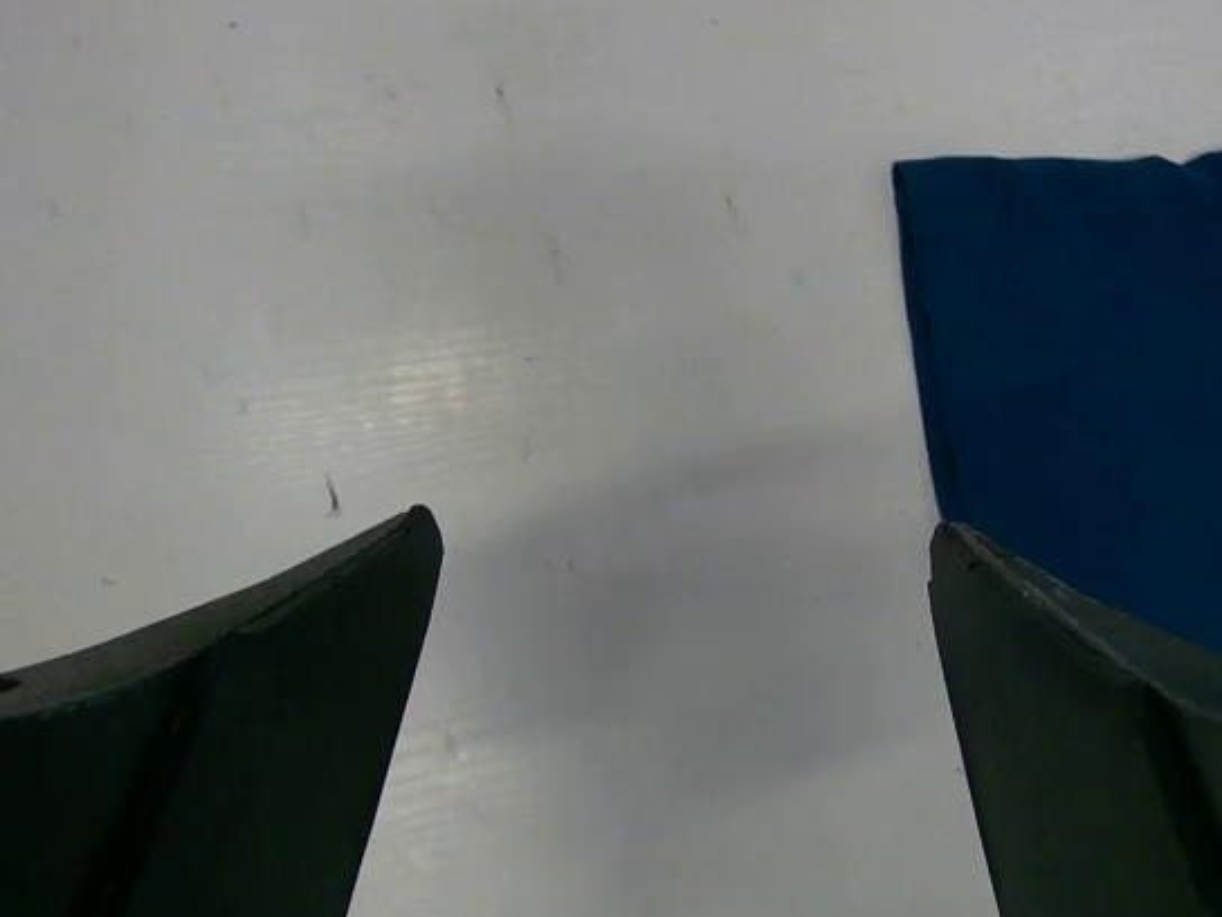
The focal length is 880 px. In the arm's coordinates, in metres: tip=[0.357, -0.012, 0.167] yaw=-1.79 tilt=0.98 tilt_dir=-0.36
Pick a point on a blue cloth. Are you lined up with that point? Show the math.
Blue cloth: pixel (1175, 360)
Where the gripper would land if it went straight down: (610, 522)
Error right in the picture ≈ 0.215 m
Error up in the picture ≈ 0.063 m
Picture right, in the arm's axes = (cos(yaw), sin(yaw)) = (cos(-1.79), sin(-1.79)) = (-0.217, -0.976)
Picture up, in the arm's axes = (-sin(yaw), cos(yaw)) = (0.976, -0.217)
Move = error right * picture right + error up * picture up = 0.215 * (-0.217, -0.976) + 0.063 * (0.976, -0.217) = (0.015, -0.224) m
Target = tip + move = (0.357, -0.012) + (0.015, -0.224) = (0.372, -0.236) m
Distance to move = sqrt(0.015^2 + (-0.224)^2) = 0.225 m
Lined up (within 0.02 m)? 0.225 >= 0.02, so no
